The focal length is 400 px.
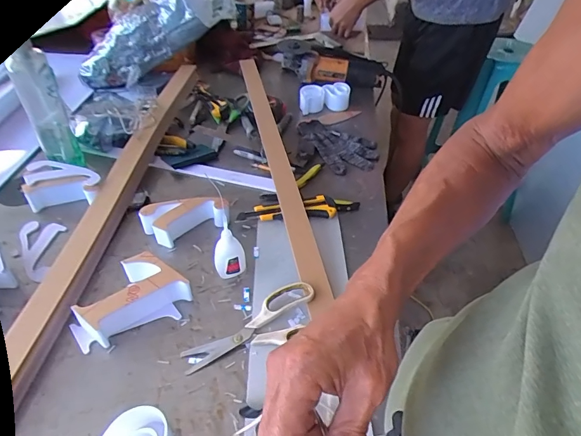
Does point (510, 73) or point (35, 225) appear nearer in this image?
point (35, 225)

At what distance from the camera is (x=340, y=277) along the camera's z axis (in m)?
0.594

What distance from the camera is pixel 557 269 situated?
0.798 feet

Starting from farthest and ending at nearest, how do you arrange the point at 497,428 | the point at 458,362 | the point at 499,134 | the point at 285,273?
the point at 285,273 → the point at 499,134 → the point at 458,362 → the point at 497,428

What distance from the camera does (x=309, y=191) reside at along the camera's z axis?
73.6cm

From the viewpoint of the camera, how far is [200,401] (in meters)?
0.464

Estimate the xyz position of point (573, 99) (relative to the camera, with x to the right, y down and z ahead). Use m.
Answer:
(0.194, -0.082, 0.277)

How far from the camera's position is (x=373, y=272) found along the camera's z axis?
0.972 feet

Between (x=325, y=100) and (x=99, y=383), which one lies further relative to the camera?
(x=325, y=100)

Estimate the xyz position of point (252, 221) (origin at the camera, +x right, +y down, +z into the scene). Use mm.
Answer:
(-63, 6, 677)

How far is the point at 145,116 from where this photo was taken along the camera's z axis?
81.6cm

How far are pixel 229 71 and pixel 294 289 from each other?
0.746 m

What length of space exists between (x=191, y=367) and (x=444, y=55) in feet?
3.701

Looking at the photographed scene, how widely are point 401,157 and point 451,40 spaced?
412 millimetres

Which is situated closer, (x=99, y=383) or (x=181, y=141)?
(x=99, y=383)

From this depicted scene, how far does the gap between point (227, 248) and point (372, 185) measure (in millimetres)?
337

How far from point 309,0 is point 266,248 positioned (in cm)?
120.0

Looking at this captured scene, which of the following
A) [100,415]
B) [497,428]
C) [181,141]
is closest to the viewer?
[497,428]

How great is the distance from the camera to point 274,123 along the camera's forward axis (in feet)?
2.917

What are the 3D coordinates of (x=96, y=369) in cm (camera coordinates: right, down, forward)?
(-23.6, 18.5, 49.1)

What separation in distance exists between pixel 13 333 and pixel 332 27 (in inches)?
46.65

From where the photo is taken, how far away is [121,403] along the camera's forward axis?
460 millimetres

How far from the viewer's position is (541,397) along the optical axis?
0.702 ft
